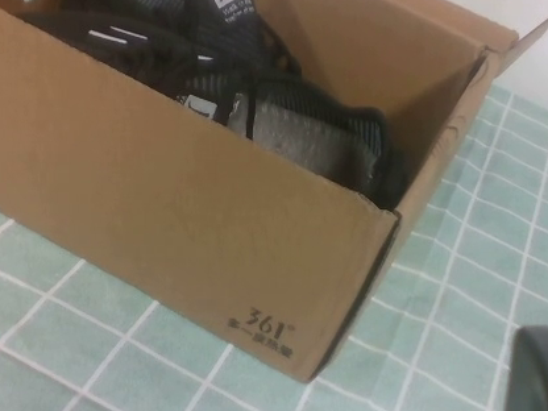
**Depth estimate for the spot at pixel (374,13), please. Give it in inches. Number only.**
20.7

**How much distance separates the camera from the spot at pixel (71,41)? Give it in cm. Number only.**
45.9

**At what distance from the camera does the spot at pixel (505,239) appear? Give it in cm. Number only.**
57.9

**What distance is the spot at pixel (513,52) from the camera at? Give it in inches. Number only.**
20.2

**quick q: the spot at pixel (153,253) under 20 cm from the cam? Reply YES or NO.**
NO

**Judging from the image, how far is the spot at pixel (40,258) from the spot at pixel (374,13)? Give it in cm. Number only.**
26.1

